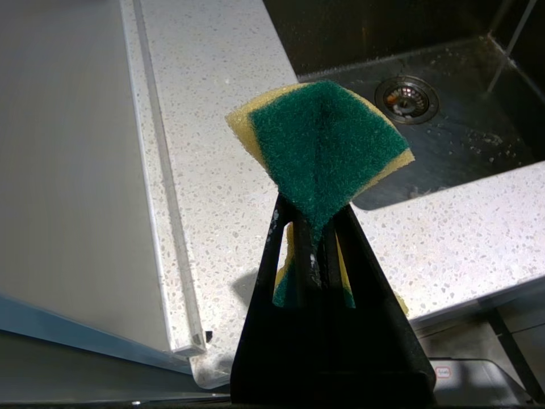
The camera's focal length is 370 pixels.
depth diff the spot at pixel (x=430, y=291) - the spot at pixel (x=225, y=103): -10.1 cm
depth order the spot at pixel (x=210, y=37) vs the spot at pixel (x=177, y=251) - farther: the spot at pixel (x=210, y=37)
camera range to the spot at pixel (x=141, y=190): 27.2 cm
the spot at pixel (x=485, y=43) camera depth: 69.8 cm
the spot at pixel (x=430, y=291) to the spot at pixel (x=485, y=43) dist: 63.3 cm
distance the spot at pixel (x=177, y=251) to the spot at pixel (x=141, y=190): 5.3 cm
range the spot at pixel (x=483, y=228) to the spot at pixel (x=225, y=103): 27.1 cm
